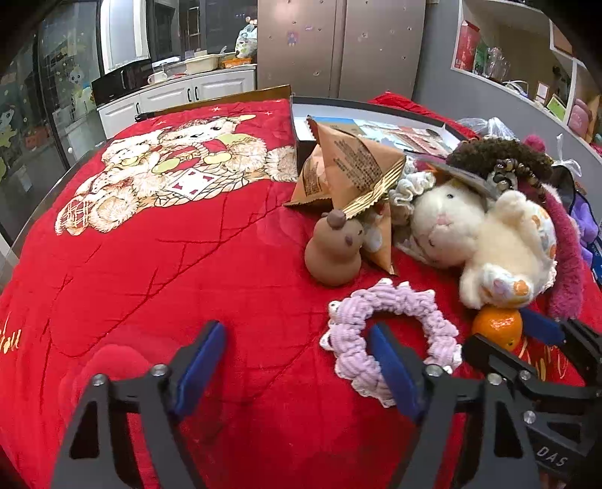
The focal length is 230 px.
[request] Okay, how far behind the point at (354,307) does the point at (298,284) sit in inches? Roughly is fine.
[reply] 1
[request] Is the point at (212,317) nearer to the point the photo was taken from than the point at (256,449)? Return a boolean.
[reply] false
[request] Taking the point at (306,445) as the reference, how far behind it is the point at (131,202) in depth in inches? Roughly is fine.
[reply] 4
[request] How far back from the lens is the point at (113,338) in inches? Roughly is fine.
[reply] 4
